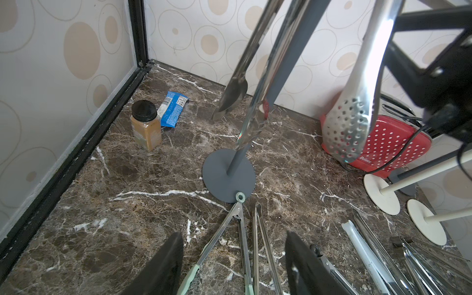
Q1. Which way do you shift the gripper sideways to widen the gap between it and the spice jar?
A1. right

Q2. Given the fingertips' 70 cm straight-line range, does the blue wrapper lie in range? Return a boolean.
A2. true

